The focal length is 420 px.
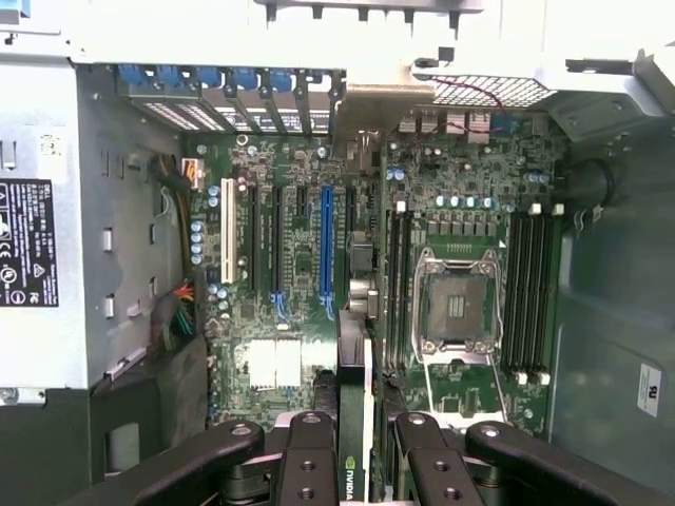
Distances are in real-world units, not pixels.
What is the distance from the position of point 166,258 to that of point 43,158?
0.13 m

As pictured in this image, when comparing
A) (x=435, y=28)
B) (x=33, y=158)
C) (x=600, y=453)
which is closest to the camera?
(x=33, y=158)

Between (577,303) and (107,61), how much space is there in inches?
14.45

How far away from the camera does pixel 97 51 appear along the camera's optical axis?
194 millimetres

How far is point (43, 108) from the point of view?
0.20m

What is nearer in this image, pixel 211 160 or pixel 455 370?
pixel 211 160

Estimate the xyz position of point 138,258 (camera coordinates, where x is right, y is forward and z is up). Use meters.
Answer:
(-0.132, 0.275, -0.001)

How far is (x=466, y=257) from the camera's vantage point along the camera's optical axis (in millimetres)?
362

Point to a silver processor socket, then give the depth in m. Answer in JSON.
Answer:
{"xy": [454, 305], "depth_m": 0.364}

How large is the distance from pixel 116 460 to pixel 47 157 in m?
0.17

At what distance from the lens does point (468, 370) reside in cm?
37.1

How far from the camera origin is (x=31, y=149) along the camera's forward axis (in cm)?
20.1

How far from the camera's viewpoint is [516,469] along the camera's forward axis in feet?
0.30

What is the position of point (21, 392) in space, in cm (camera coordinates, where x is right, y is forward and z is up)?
(-16.4, 21.3, -7.0)

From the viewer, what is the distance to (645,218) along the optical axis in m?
0.27

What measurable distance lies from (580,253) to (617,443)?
14.4 centimetres

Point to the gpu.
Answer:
[352, 469]

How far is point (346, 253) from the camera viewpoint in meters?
0.36

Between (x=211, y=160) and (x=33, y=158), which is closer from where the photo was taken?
(x=33, y=158)
